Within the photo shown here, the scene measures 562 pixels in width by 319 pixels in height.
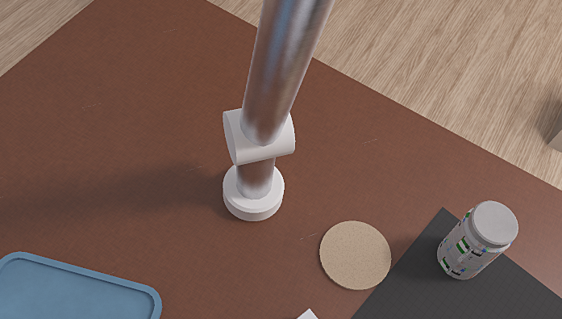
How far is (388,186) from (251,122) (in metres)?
0.316

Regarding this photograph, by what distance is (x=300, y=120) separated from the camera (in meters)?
0.850

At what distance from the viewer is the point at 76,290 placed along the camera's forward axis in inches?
27.02

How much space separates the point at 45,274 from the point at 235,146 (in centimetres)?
30.3

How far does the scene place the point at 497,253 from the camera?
0.648 m

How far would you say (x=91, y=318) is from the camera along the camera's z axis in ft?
2.199

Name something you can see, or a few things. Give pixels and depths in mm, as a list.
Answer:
- coaster (355, 255): 737 mm
- jar (477, 240): 642 mm

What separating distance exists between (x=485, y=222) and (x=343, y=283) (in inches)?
7.79

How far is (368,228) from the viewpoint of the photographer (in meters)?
0.759

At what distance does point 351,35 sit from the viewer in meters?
2.200

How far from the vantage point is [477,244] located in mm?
646

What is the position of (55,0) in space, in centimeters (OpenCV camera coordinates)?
(-86.8, -61.2, 215.6)

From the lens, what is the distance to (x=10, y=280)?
68.6cm

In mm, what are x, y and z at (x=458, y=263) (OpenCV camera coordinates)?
(229, 134, 698)
